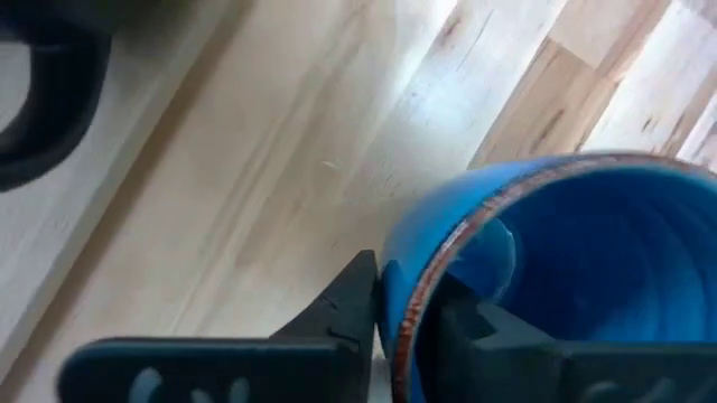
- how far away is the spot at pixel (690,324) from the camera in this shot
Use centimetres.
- 8.3 cm
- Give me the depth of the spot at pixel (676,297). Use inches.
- 3.4 in
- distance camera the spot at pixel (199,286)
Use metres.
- 0.163 m
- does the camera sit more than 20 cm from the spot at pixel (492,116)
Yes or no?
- No
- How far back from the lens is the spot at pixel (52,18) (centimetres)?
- 7.7 cm
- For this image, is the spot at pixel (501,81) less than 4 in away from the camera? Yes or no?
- No
